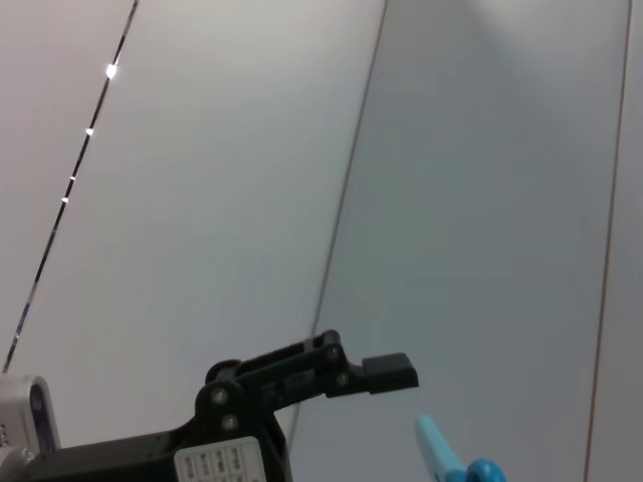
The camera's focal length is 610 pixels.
Query: Quick one: depth of the spot at [530, 66]?
Result: 0.689 m.
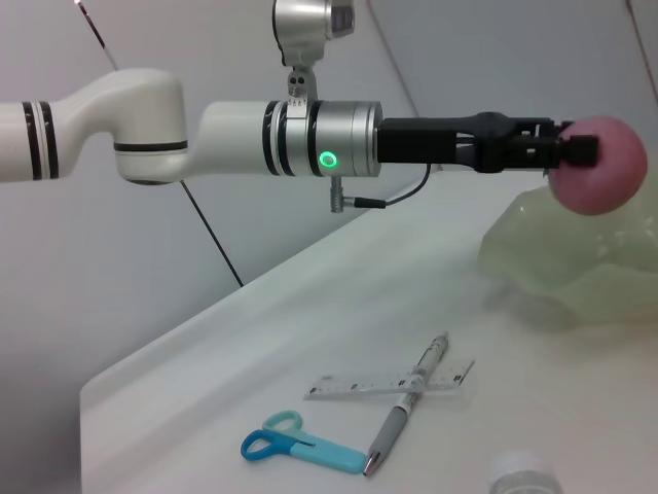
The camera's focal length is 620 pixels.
Query: Quick one: depth of the spot at [447, 438]?
Result: 0.395 m.
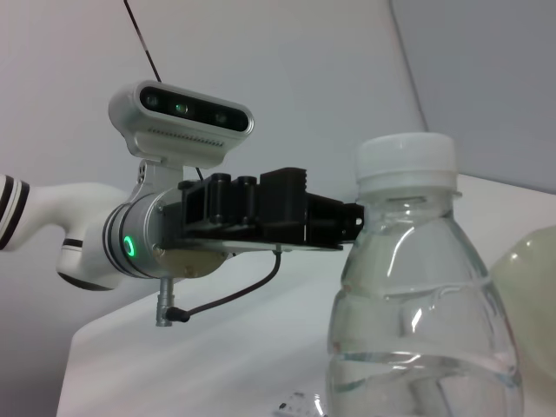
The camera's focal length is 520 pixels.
Query: Quick one: depth of the spot at [127, 150]?
Result: 0.752 m.
